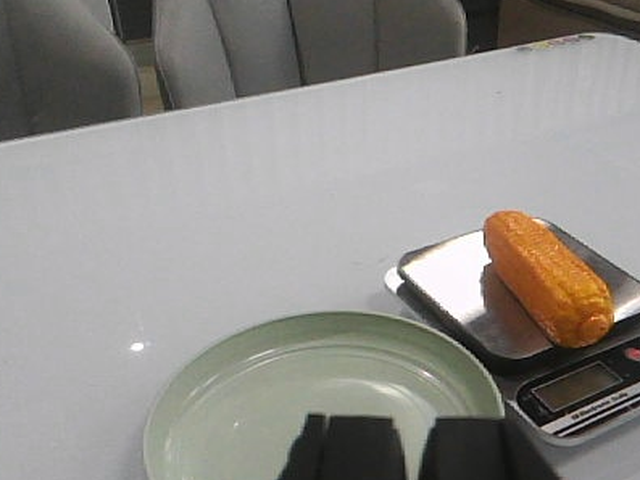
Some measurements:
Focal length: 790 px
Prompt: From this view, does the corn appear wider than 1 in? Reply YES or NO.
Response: YES

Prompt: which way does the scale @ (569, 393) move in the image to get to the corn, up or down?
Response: up

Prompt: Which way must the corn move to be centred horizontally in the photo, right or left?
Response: left

